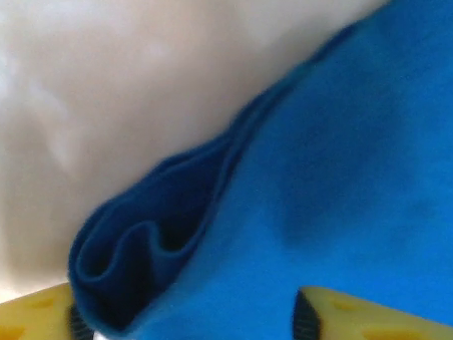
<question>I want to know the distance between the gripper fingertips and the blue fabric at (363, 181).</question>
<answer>5.3 centimeters</answer>
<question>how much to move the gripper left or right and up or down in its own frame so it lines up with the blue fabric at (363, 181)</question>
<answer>4.4 centimeters right, 2.2 centimeters up</answer>
